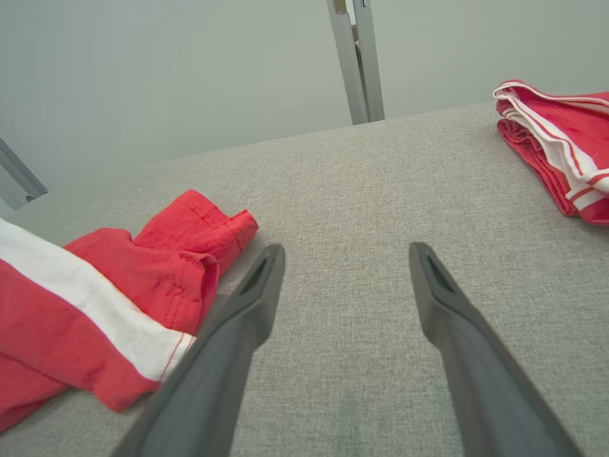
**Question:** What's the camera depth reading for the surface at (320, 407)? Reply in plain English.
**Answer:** It's about 15.6 cm away.

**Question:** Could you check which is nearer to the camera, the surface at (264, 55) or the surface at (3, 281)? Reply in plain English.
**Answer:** The surface at (3, 281), it seems.

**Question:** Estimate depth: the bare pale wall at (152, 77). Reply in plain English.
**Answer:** Maybe 73.4 cm.

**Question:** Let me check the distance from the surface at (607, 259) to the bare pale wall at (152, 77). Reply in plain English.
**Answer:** Around 85.2 cm.

